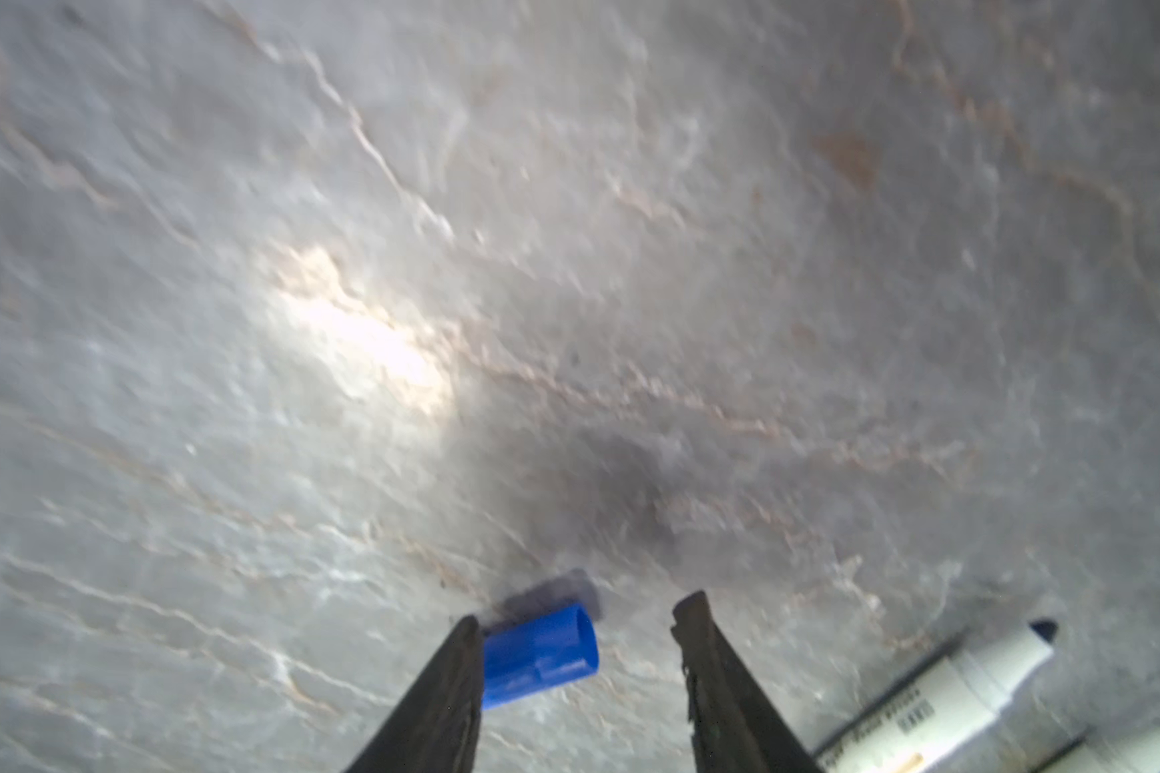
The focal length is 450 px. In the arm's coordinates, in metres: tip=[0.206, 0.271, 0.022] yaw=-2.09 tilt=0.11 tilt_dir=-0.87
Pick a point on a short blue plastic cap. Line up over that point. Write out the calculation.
Short blue plastic cap: at (539, 662)
Going straight down, the gripper lands at: (579, 613)
Gap right in the image ≈ -0.009 m
Gap up in the image ≈ -0.009 m
Image right, in the arm's axes = (cos(yaw), sin(yaw)) = (cos(-2.09), sin(-2.09)) = (-0.496, -0.868)
Image up, in the arm's axes = (-sin(yaw), cos(yaw)) = (0.868, -0.496)
Move = gap right × image right + gap up × image up = -0.009 × (-0.496, -0.868) + (-0.009) × (0.868, -0.496) = (-0.003, 0.012) m
Goal = tip + move = (0.206, 0.271) + (-0.003, 0.012) = (0.203, 0.283) m
Length of the move = √((-0.003)² + 0.012²) = 0.012 m
Lined up before the move (within 0.02 m)? 0.012 < 0.02, so yes
